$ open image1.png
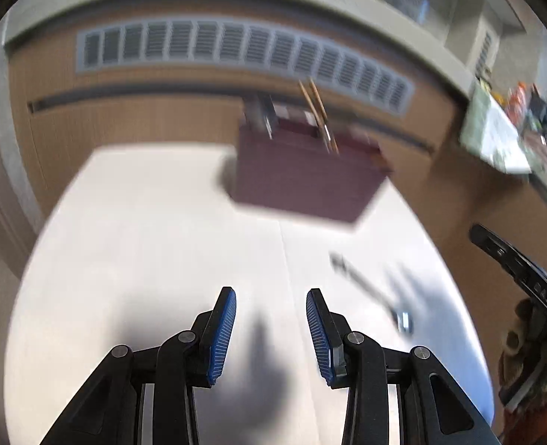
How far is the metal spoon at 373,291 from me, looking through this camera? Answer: 235 millimeters
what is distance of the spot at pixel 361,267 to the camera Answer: 258 millimeters
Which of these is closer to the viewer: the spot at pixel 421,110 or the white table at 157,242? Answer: the white table at 157,242
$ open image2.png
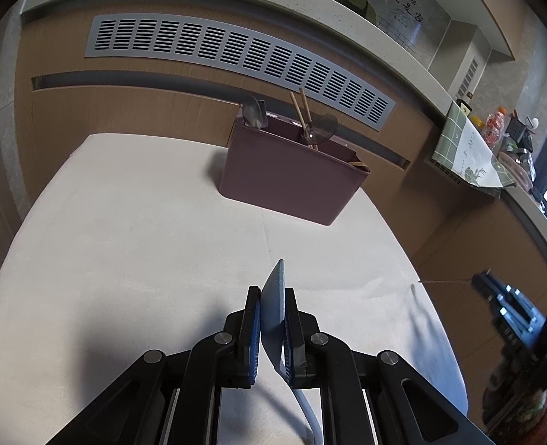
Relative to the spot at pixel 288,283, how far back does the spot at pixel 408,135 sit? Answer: 217 millimeters
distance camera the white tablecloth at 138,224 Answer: 215 millimeters
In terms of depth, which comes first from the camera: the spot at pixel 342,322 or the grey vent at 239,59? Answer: the spot at pixel 342,322
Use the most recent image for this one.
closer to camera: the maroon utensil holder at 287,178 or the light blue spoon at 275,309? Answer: the light blue spoon
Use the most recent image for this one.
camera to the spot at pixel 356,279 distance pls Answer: 281 millimeters
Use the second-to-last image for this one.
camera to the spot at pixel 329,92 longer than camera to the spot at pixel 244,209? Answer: yes
